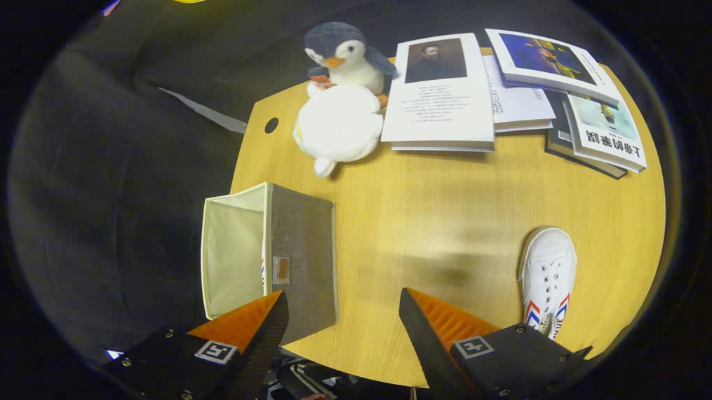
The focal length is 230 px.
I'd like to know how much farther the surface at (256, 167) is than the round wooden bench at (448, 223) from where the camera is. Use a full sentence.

With the round wooden bench at (448, 223) set to zero depth, the surface at (256, 167) sits at 73 mm.

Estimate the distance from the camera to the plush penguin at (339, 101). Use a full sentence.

The plush penguin at (339, 101) has a depth from the camera of 85 mm.

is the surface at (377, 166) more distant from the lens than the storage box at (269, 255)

yes

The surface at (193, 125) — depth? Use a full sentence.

The range from the camera to the surface at (193, 125) is 202 mm.

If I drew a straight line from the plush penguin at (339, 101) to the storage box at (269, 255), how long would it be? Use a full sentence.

The straight-line distance between the plush penguin at (339, 101) and the storage box at (269, 255) is 72 mm.

